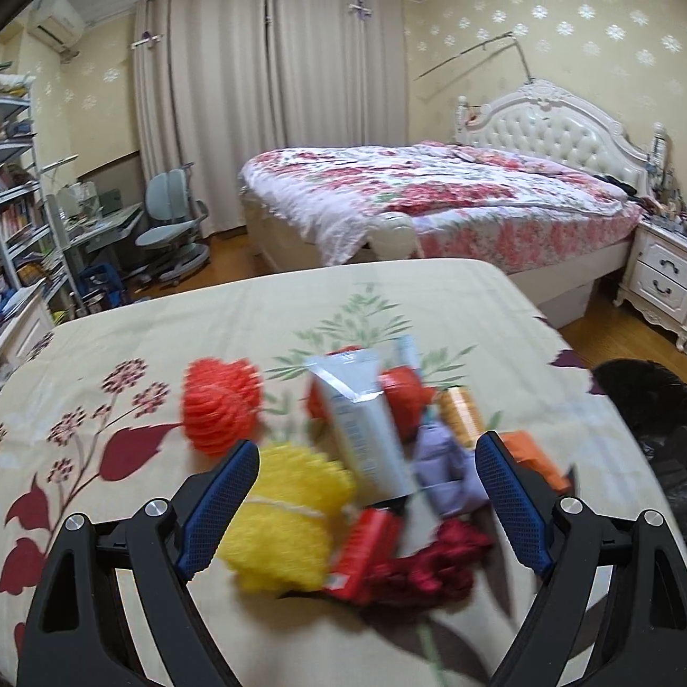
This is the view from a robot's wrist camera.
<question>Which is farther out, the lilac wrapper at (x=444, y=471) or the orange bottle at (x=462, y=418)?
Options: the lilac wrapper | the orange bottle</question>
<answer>the orange bottle</answer>
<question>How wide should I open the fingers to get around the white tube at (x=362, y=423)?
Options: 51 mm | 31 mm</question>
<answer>31 mm</answer>
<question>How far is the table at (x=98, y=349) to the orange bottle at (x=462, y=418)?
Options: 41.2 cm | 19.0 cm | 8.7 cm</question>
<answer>41.2 cm</answer>
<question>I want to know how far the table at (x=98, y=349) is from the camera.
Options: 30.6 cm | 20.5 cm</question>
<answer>30.6 cm</answer>
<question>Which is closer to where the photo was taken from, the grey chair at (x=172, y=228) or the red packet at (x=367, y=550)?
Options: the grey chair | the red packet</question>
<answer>the red packet</answer>
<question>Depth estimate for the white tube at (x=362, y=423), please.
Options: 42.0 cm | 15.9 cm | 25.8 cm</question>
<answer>15.9 cm</answer>
